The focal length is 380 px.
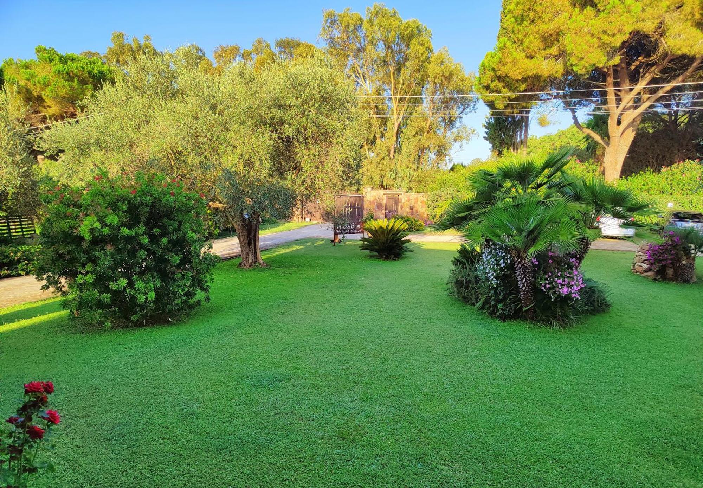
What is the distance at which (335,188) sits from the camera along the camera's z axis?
8.91 metres

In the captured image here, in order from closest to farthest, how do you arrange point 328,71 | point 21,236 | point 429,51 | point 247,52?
1. point 328,71
2. point 21,236
3. point 429,51
4. point 247,52

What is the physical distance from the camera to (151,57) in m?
9.85

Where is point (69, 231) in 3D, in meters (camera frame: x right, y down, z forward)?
(-3.70, -0.16, 4.94)

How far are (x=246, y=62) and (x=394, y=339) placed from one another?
24.9 feet

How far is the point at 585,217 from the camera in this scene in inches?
223

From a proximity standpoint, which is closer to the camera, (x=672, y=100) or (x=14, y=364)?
(x=14, y=364)

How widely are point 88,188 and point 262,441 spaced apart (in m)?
5.41

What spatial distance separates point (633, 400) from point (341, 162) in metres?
6.79

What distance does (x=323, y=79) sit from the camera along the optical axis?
838 centimetres

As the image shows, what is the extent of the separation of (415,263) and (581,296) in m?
5.17

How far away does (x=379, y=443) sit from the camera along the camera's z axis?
284 centimetres

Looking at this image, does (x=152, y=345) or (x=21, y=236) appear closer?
(x=152, y=345)

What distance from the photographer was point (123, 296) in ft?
17.4

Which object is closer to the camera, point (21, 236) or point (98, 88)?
point (21, 236)

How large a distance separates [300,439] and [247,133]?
263 inches

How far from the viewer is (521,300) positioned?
5898mm

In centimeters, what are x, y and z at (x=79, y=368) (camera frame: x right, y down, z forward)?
(-295, 136, 410)

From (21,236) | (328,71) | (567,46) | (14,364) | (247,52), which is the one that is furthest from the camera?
(247,52)

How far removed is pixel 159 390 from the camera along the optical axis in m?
3.63

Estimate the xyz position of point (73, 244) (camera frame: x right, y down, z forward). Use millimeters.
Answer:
(-3714, 12, 5047)

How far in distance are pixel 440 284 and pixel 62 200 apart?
6.76m

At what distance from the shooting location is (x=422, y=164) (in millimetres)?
29406
